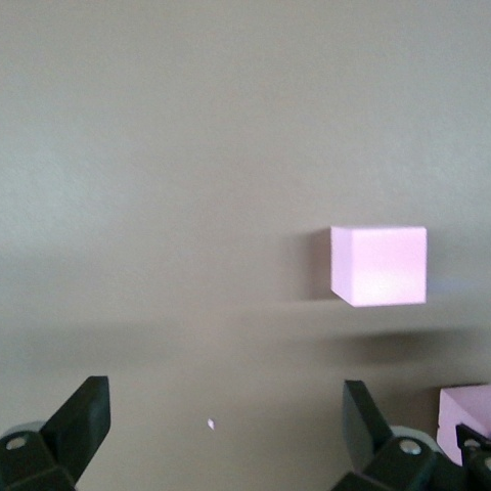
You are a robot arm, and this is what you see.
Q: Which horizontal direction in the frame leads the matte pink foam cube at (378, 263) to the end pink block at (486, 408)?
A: right
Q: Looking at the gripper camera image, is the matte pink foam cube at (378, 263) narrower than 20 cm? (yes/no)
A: Yes
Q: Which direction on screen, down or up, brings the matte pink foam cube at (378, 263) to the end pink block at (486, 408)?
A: down
